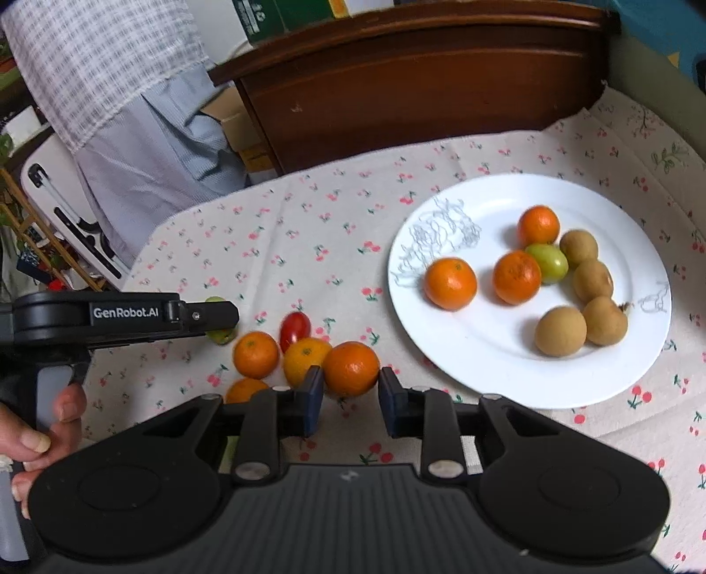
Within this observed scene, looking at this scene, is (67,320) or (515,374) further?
(515,374)

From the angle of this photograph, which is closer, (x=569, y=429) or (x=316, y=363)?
(x=569, y=429)

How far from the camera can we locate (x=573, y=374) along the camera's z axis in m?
0.14

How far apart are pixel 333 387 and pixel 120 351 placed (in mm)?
264

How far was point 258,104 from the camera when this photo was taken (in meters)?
0.36

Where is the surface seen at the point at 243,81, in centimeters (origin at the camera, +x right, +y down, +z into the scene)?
(-13.5, -27.6, 33.9)

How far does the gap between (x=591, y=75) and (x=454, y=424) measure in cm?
40.4

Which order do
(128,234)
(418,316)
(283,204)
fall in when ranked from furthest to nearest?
(128,234) → (283,204) → (418,316)

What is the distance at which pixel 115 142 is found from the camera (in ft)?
1.50

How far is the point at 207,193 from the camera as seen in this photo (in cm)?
58.4

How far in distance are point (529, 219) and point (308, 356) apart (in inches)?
6.60

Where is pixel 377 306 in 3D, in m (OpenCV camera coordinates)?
(0.019, 0.006, 0.223)

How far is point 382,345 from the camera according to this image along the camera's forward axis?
0.20m

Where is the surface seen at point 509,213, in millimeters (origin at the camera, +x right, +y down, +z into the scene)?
(129, -67, 236)

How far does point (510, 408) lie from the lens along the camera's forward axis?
8.0 cm

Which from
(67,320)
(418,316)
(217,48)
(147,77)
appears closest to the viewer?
(67,320)

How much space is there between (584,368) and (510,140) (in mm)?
268

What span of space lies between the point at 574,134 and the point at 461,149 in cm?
13.7

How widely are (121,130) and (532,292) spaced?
2.213 ft

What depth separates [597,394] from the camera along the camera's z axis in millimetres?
128

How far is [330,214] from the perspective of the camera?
301 millimetres

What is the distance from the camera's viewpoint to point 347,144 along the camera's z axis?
0.40 m

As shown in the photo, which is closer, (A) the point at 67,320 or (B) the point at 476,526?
(B) the point at 476,526
